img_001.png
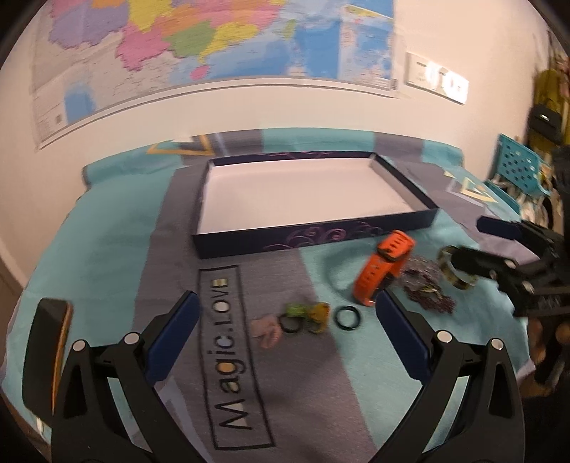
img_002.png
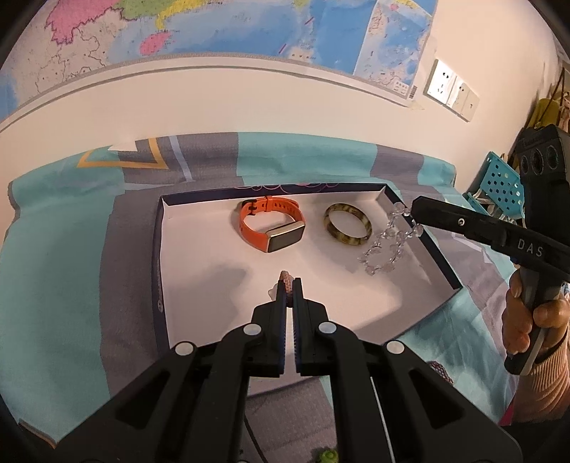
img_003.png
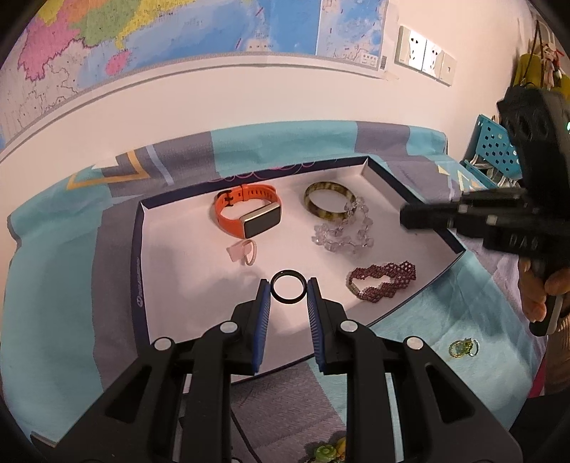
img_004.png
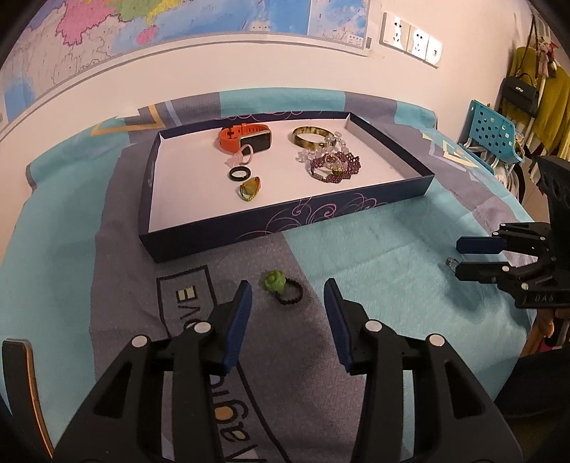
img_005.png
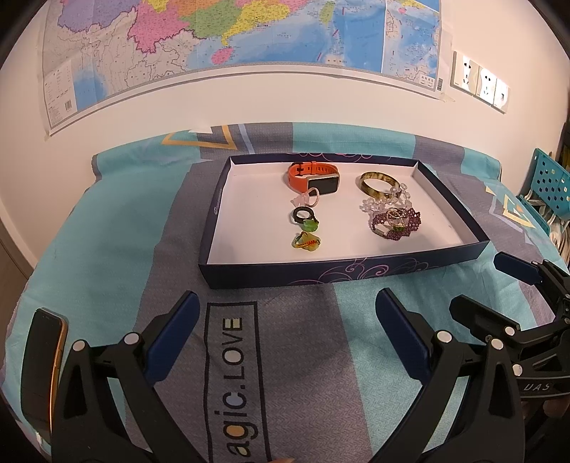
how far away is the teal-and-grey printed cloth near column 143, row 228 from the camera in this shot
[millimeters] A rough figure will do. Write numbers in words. Two hundred eighteen millimetres.
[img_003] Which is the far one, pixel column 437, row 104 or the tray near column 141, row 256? Pixel column 437, row 104.
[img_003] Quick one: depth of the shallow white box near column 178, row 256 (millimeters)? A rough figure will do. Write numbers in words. One hundred eighty-one millimetres.
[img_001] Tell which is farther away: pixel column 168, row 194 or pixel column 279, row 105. Pixel column 279, row 105.
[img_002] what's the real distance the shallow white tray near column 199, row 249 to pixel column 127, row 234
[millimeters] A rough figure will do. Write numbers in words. Eighty-three millimetres.
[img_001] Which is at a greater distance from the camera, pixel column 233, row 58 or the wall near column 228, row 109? The wall near column 228, row 109.
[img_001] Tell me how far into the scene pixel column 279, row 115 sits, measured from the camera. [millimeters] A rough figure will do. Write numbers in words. Four hundred three millimetres.
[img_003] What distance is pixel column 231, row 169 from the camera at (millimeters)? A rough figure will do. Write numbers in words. Three hundred five millimetres.
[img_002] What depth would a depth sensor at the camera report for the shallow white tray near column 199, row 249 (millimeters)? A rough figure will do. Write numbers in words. One hundred ninety-three millimetres.
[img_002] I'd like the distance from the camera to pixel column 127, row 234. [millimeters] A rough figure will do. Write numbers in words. One hundred eighty-one millimetres.
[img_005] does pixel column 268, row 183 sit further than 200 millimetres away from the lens Yes.
